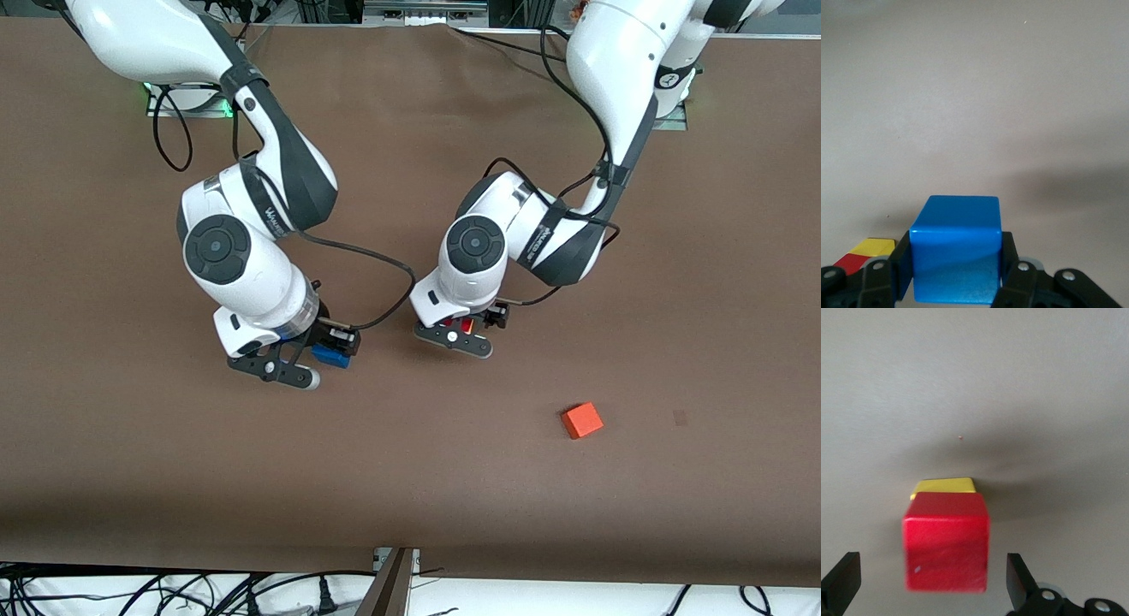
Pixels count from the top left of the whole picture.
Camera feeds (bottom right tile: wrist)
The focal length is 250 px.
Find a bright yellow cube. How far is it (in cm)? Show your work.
Pixel: (944, 484)
Edge pixels: (913, 490), (973, 483)
Span in the image = √((973 − 913)² + (490 − 483)²) = 60 px
Physical span ≈ 5.4 cm
Depth = focal length × physical span / span in the image = 250 × 5.4 / 60 = 22.5 cm
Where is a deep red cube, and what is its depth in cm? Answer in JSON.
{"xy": [946, 548], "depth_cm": 14.7}
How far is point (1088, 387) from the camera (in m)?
0.225
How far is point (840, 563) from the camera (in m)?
0.132
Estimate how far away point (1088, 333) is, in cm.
21.7
